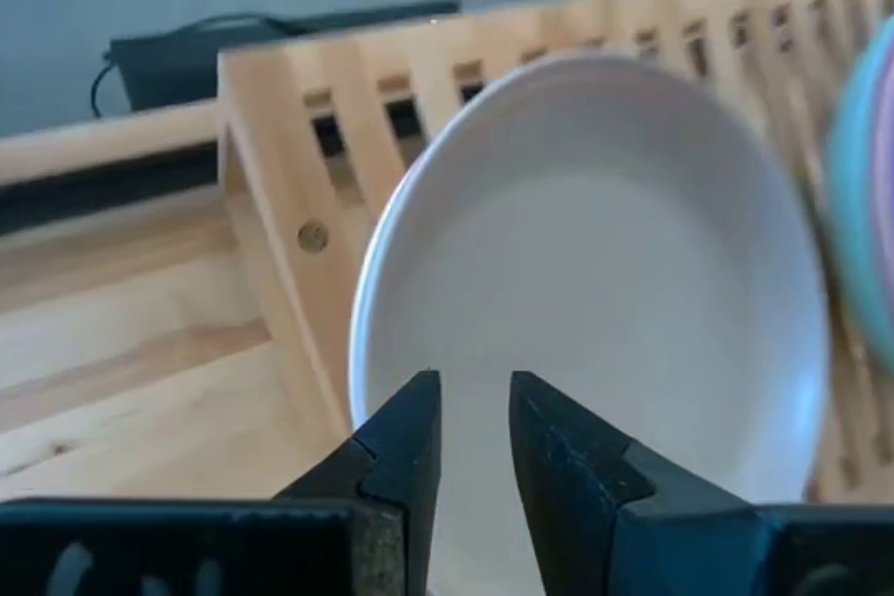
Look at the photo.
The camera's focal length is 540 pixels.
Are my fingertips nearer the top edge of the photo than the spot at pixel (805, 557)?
Yes.
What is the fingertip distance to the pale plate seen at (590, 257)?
About 0.093 m.
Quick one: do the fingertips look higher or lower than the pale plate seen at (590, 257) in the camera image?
Lower.
